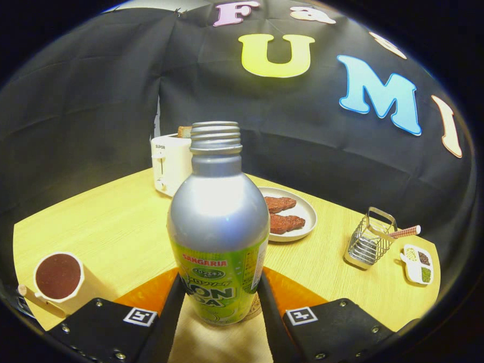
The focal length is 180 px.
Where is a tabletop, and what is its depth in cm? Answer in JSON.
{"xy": [109, 227], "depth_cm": 33.5}
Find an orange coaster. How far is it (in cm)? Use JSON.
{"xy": [149, 294], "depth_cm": 9.4}
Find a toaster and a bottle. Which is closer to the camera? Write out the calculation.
Toaster: pixel (170, 162), depth ≈ 38.4 cm
Bottle: pixel (218, 227), depth ≈ 8.0 cm
Depths: 8.0 < 38.4
Closer to the camera: bottle
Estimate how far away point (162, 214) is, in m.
0.378
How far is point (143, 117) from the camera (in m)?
0.805
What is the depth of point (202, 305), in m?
0.113
